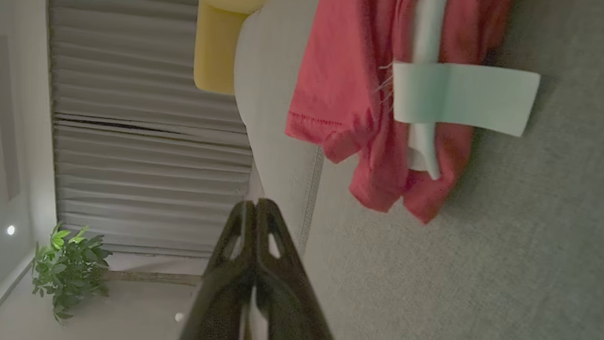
For this image, determine the depth of pixel (125, 101). In m, please. A rough figure will do. Leave out the unit.
3.5
Which is farther away in this picture, the garment at (372, 32) or pixel (141, 65)?
pixel (141, 65)
Tell me the distance from the viewpoint to pixel (340, 295). In m, please. A rough figure will do. Leave out the unit.
0.3
Distance of pixel (447, 119) from camera < 0.3m?
Yes.
How far apart, point to point, are pixel (131, 240) and the garment at (372, 32)? In m, please. A rough figure will do. Leave out the unit.
4.3
